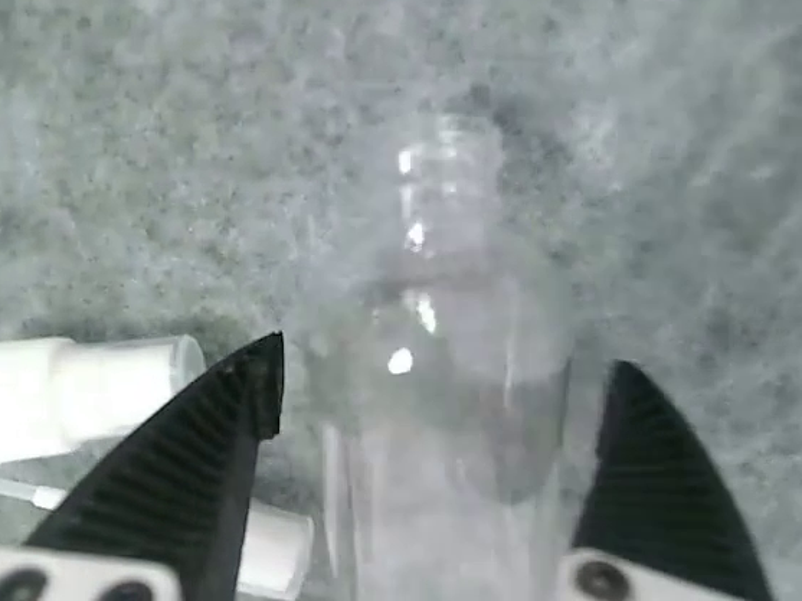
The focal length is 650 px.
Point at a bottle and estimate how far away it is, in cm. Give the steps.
Pixel: (438, 352)
Edge pixels: (301, 344), (570, 344)
Apparent span = 570 − 301 = 269 px
Real span ≈ 5.6 cm
Depth = focal length × real span / apparent span = 650 × 5.6 / 269 = 13.5 cm
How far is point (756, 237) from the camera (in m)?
0.124
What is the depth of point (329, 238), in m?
0.126
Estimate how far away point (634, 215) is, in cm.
12.3
